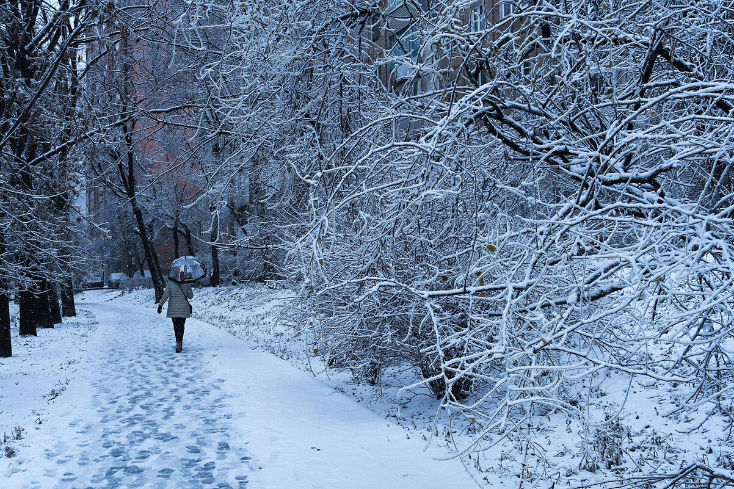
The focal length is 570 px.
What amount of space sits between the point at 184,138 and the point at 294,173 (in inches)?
63.7

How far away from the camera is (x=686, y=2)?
157 inches

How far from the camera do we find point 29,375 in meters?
9.94

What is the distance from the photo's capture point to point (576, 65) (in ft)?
13.3

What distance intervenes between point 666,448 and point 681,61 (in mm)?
3505

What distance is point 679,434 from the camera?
5695 millimetres

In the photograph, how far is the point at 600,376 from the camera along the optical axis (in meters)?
7.88

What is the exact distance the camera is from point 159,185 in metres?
33.6

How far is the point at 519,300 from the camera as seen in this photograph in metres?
3.32

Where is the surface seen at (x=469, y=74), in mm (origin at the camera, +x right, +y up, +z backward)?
(828, 1371, -4602)

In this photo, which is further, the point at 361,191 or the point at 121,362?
the point at 121,362

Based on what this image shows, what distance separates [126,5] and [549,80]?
42.6ft

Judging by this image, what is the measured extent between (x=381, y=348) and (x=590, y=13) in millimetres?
4259

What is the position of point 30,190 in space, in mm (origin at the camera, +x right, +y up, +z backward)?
(-5193, 830, -8836)

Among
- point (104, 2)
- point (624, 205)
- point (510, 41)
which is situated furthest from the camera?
point (104, 2)

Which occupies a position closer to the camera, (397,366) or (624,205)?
(624,205)

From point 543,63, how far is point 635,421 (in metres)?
3.96

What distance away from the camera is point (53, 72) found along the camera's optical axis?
7996 mm

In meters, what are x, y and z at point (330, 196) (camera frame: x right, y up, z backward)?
(-0.27, 0.35, -4.21)

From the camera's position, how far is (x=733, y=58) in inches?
184

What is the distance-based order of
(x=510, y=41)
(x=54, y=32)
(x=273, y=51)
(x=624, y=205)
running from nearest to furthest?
1. (x=624, y=205)
2. (x=510, y=41)
3. (x=273, y=51)
4. (x=54, y=32)

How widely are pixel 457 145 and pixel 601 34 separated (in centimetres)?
122

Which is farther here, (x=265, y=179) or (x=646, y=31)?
(x=265, y=179)
